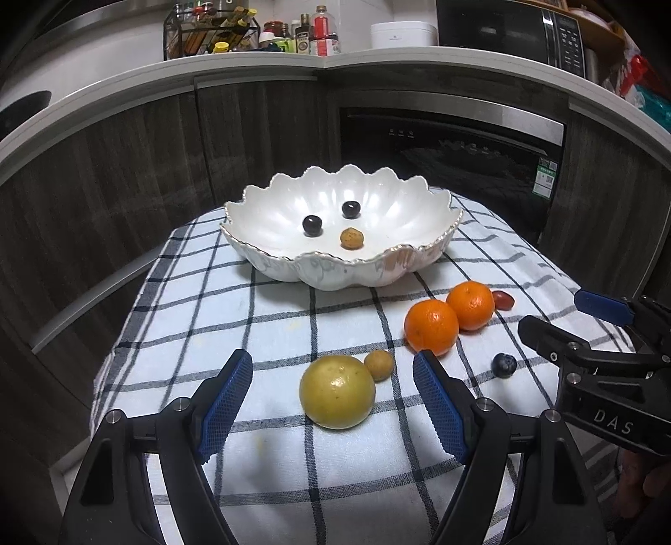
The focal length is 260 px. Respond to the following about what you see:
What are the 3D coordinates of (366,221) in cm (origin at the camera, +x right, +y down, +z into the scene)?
(4.9, -9.3, 37.1)

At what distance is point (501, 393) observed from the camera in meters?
0.155

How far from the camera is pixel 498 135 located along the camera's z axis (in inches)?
15.82

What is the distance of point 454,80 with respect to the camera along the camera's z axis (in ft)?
1.262

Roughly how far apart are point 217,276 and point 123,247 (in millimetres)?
321

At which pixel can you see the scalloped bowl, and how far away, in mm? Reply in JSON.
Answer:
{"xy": [402, 219], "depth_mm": 360}

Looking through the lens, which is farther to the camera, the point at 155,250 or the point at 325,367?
the point at 155,250

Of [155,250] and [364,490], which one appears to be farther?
[155,250]

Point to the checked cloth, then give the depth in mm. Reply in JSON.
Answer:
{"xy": [251, 318], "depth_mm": 236}

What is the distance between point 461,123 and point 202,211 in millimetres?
625

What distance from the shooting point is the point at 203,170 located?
1.555 ft

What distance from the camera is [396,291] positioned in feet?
0.849

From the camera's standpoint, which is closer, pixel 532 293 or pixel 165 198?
pixel 532 293

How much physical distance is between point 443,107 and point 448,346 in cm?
54.5

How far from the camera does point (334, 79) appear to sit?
57.0cm

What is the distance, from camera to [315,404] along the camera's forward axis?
0.135 meters

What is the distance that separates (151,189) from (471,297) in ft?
1.853

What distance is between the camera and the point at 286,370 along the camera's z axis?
0.624 ft

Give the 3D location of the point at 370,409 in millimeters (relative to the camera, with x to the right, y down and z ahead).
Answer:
(23, 76, 144)
